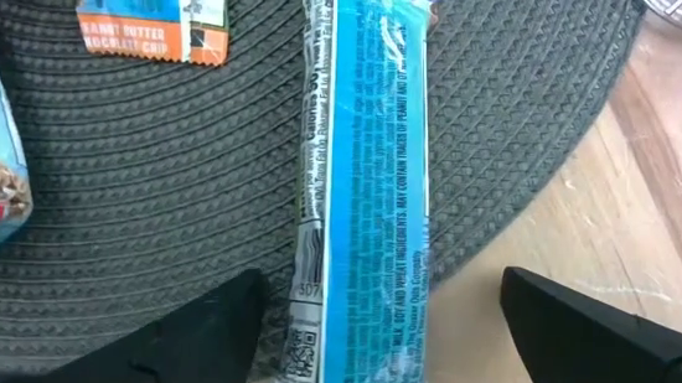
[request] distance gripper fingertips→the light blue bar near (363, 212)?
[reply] 27 millimeters.
